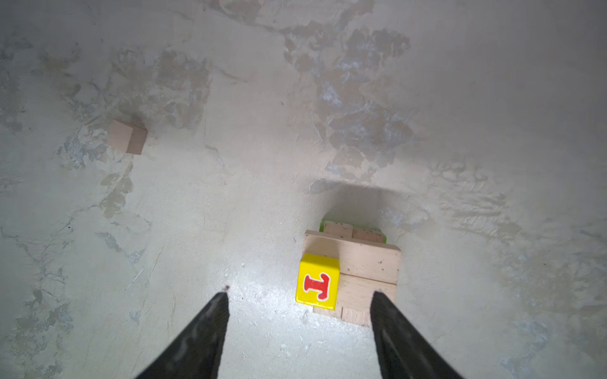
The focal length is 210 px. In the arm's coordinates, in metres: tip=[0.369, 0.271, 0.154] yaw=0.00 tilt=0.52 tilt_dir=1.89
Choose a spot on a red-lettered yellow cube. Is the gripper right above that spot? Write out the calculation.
Red-lettered yellow cube: pixel (319, 269)
Going straight down, the gripper lands at: (312, 264)
Gap right in the picture: about 0.005 m
Gap up in the picture: about -0.003 m
Picture right, in the arm's axes = (cos(yaw), sin(yaw)) = (cos(0.00), sin(0.00)) = (1.000, 0.000)
Picture up, in the arm's axes = (-sin(yaw), cos(yaw)) = (0.000, 1.000)
Move = gap right * picture right + gap up * picture up = 0.005 * (1.000, 0.000) + (-0.003) * (0.000, 1.000) = (0.005, -0.003) m
Target = tip + move = (0.369, 0.271) + (0.005, -0.003) = (0.374, 0.268) m
Distance to move = sqrt(0.005^2 + (-0.003)^2) = 0.006 m
Lined up (within 0.02 m)? 0.006 < 0.02, so yes
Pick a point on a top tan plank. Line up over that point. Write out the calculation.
Top tan plank: pixel (370, 259)
Going straight down, the gripper lands at: (312, 264)
Gap right in the picture: about 0.043 m
Gap up in the picture: about -0.001 m
Picture right, in the arm's axes = (cos(yaw), sin(yaw)) = (cos(0.00), sin(0.00)) = (1.000, 0.000)
Picture up, in the arm's axes = (-sin(yaw), cos(yaw)) = (0.000, 1.000)
Move = gap right * picture right + gap up * picture up = 0.043 * (1.000, 0.000) + (-0.001) * (0.000, 1.000) = (0.043, -0.001) m
Target = tip + move = (0.369, 0.271) + (0.043, -0.001) = (0.412, 0.270) m
Distance to move = sqrt(0.043^2 + (-0.001)^2) = 0.043 m
Lined up to begin with (within 0.02 m)? 0.043 >= 0.02, so no
